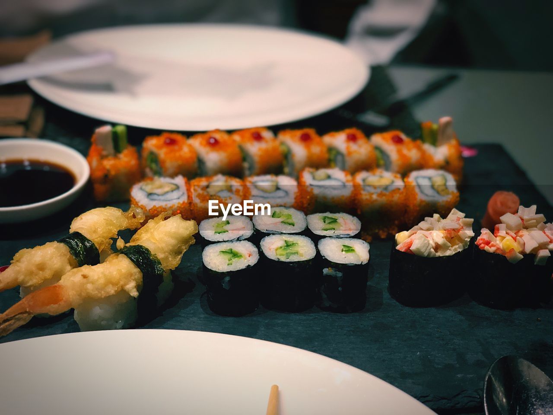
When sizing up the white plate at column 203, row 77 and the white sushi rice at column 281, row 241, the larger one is the white plate.
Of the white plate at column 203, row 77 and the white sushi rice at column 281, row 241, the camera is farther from the white plate.
